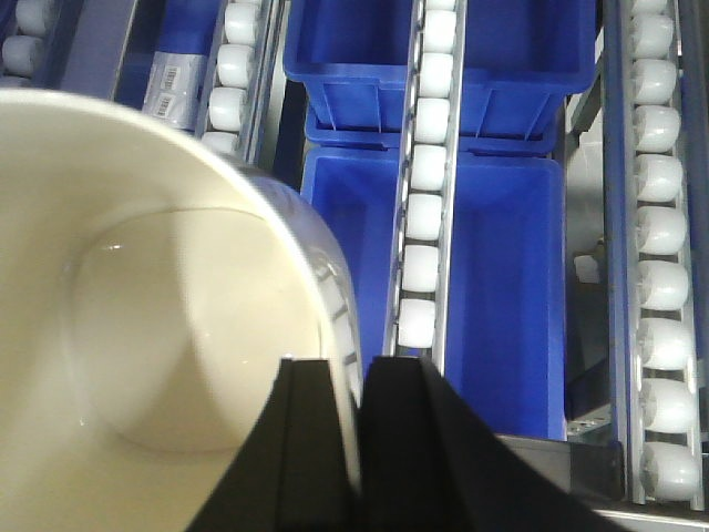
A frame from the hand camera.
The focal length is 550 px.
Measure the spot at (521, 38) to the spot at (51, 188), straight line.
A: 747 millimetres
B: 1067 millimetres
A
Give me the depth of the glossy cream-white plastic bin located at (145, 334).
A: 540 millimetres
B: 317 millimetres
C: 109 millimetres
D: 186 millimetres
D
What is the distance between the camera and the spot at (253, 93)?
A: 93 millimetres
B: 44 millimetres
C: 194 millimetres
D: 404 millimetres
D
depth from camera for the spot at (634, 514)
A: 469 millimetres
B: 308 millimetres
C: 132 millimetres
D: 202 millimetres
B
